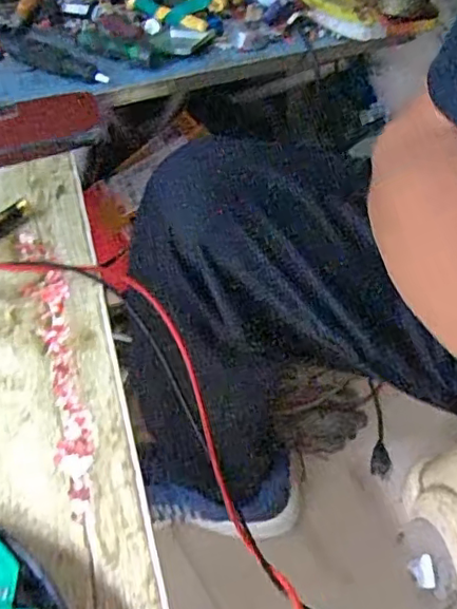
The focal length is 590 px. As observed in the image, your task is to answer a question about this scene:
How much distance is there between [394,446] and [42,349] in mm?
609

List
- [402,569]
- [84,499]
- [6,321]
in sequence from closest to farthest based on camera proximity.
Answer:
[84,499], [6,321], [402,569]

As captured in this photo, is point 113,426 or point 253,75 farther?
point 253,75

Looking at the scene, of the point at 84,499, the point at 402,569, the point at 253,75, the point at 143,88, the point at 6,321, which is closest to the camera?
the point at 84,499

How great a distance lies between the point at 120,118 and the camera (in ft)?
2.139

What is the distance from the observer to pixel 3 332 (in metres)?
0.375

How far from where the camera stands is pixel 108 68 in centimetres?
63.1

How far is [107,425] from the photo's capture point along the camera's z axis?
0.335 meters

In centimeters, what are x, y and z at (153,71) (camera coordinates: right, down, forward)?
(-8.3, -25.8, 62.3)

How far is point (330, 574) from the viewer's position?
75.4 centimetres

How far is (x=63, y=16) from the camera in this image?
0.705 metres

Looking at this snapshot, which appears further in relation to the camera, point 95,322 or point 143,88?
point 143,88

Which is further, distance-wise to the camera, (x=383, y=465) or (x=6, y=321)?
(x=383, y=465)

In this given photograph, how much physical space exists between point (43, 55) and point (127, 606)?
571 millimetres

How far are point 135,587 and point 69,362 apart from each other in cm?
13.1

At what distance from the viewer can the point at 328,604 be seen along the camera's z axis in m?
0.732

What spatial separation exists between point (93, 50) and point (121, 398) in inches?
19.14

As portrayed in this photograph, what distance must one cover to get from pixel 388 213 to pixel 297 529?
22.05 inches

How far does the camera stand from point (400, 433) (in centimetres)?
85.7

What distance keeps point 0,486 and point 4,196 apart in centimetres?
23.2

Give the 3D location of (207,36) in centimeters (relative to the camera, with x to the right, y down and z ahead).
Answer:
(-2.5, -32.0, 67.1)

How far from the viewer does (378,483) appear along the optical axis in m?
0.819

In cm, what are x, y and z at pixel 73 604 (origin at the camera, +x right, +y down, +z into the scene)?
(-6.8, 13.0, 27.6)
